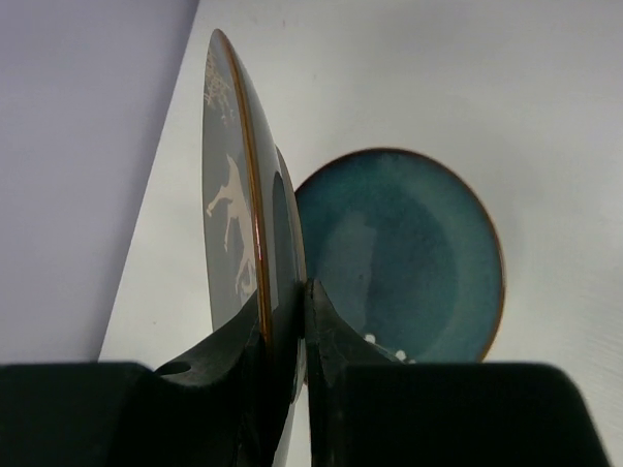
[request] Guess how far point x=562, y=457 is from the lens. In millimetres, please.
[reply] 29 mm
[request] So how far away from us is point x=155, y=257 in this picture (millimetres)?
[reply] 572 mm
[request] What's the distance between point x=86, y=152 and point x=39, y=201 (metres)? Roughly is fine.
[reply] 0.09 m
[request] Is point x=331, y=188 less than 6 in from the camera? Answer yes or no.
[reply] No
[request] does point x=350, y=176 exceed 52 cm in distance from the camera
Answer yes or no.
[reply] No
